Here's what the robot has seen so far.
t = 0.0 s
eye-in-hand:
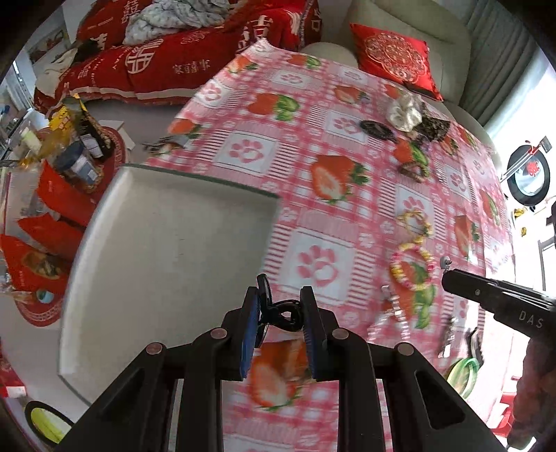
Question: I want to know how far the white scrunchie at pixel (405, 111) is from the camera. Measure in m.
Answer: roughly 0.311 metres

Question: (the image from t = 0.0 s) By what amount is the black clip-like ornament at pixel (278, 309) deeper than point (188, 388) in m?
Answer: roughly 0.069 metres

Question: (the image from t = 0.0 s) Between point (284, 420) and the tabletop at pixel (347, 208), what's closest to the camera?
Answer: point (284, 420)

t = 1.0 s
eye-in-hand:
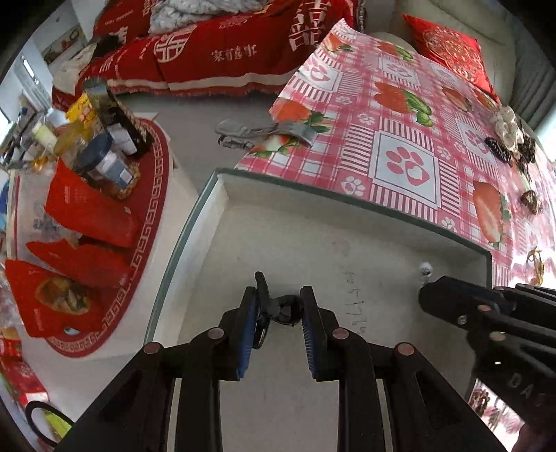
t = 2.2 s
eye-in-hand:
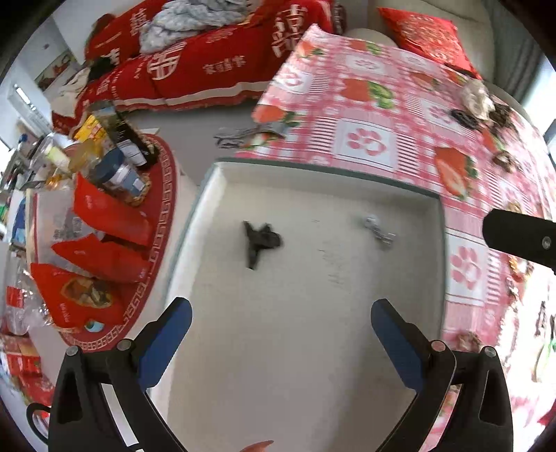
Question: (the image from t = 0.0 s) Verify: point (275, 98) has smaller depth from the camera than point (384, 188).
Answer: no

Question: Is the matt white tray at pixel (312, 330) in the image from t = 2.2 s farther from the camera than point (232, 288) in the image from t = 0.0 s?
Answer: no

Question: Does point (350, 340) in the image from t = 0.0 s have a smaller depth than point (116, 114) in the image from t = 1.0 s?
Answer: yes

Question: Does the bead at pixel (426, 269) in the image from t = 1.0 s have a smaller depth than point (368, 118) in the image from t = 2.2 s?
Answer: yes

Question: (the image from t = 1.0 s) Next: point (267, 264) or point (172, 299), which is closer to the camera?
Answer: point (172, 299)

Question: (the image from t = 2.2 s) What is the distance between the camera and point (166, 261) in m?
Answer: roughly 0.421 metres

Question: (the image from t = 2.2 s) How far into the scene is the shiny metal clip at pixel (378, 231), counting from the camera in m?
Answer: roughly 0.172 metres

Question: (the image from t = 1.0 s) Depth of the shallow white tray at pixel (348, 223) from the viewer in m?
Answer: roughly 0.134 metres

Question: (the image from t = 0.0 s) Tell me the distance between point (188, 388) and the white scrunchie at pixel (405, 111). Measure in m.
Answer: roughly 0.474 metres

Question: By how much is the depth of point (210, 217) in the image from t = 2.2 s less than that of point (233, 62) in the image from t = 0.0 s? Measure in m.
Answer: 0.147 metres

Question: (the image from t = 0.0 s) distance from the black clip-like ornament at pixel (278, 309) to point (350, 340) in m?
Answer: roughly 0.053 metres

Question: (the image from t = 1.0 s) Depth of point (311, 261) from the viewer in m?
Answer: roughly 0.135 metres

